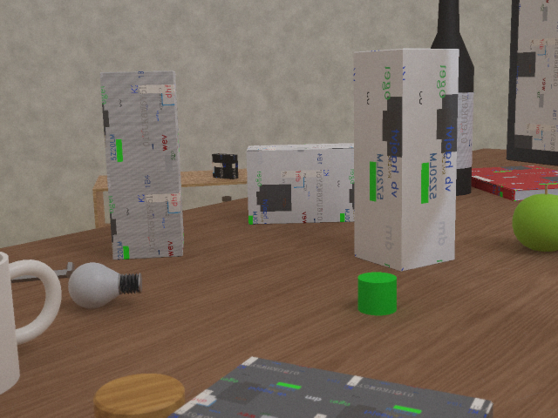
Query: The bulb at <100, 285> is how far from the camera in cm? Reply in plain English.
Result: Its depth is about 54.5 centimeters.
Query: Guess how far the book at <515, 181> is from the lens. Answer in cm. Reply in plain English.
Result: About 105.4 centimeters from the camera.
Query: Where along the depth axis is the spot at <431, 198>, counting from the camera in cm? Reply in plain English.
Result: It's 64.9 centimeters away.
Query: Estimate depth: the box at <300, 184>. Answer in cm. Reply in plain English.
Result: That's 85.9 centimeters.
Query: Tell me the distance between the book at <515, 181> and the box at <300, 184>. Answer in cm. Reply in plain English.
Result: Straight line: 38.3 centimeters.
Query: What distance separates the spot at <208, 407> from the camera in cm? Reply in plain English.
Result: It's 32.9 centimeters away.
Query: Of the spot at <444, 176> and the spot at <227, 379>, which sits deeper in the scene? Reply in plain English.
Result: The spot at <444, 176> sits farther back.
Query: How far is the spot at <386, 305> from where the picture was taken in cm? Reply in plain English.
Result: That's 52.7 centimeters.
